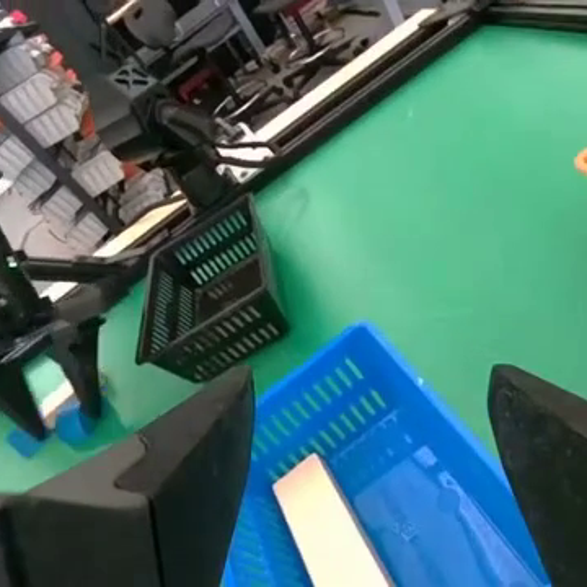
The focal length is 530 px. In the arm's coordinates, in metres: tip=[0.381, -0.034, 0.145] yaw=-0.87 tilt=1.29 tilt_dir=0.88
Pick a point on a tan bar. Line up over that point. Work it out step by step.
Tan bar: at (320, 506)
Going straight down, the gripper lands: below the image
Offset right in the image ≈ -0.085 m
Offset up in the image ≈ 0.054 m
Image right, in the arm's axes = (cos(yaw), sin(yaw)) = (cos(-0.87), sin(-0.87)) = (0.645, -0.764)
Image up, in the arm's axes = (-sin(yaw), cos(yaw)) = (0.764, 0.645)
Move = offset right × image right + offset up × image up = -0.085 × (0.645, -0.764) + 0.054 × (0.764, 0.645) = (-0.014, 0.100) m
New position = tip + move = (0.381, -0.034) + (-0.014, 0.100) = (0.367, 0.066) m
Length of the move = √((-0.014)² + 0.100²) = 0.101 m
Lined up before moving (within 0.02 m)? 0.101 ≥ 0.02, so no
